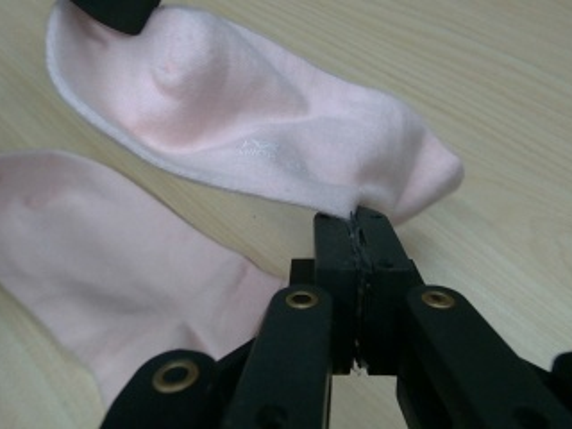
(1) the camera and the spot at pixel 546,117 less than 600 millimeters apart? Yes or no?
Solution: Yes.
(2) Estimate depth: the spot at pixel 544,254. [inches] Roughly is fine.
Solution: Around 7 inches.
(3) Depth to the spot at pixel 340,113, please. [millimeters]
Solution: 121 millimeters from the camera.
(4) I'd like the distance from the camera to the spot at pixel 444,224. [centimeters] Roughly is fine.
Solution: Roughly 20 centimeters from the viewpoint.
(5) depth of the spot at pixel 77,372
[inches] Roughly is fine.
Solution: Around 7 inches.
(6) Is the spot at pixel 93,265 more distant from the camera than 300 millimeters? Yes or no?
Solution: No.
